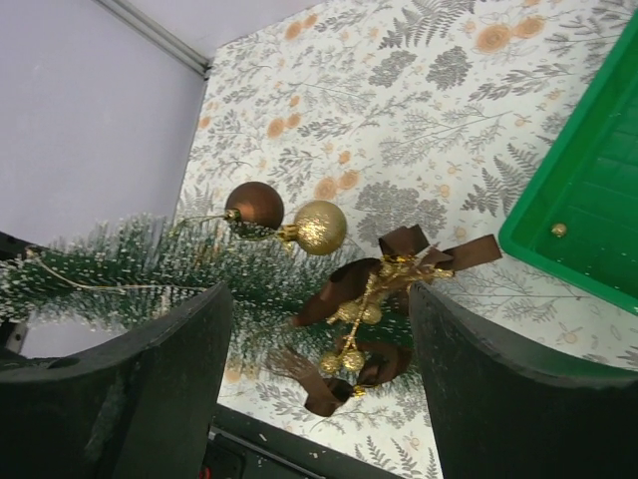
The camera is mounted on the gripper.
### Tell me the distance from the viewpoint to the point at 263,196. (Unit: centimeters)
approximately 27.4 cm

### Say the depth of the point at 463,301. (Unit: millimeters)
approximately 422 mm

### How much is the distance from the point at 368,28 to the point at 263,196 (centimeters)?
approximately 46.9 cm

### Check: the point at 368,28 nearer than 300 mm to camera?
no

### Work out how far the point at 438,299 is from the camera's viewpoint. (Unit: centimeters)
approximately 12.0 cm

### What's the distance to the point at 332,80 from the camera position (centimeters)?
approximately 62.8 cm

